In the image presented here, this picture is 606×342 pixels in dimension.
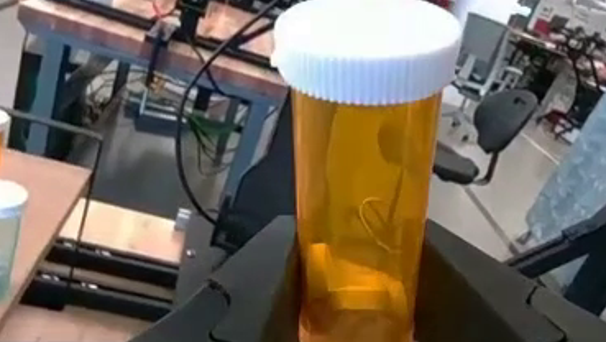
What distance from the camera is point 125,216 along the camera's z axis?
2.192 ft

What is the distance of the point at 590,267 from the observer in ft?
1.804

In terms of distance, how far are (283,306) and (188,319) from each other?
1.4cm

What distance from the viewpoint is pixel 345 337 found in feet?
0.314

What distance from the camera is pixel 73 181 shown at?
424 millimetres

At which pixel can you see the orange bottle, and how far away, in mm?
[362,194], 82 mm

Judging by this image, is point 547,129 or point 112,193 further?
point 547,129

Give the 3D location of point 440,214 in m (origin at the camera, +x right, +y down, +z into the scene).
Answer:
(0.818, 0.256, 3.147)

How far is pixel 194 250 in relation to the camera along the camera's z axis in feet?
1.985

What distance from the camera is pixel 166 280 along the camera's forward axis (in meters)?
0.567

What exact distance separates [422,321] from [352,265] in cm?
1.6

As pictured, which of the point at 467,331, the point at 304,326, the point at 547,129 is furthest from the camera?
the point at 547,129

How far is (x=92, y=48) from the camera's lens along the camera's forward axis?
1.429 meters

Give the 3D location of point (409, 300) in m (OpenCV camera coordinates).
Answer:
(0.019, 0.023, 0.095)

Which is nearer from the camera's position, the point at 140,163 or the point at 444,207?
the point at 140,163

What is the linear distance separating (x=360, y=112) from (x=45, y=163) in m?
0.409

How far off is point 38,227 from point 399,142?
34.8 cm

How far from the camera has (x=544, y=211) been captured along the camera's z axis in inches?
133.49
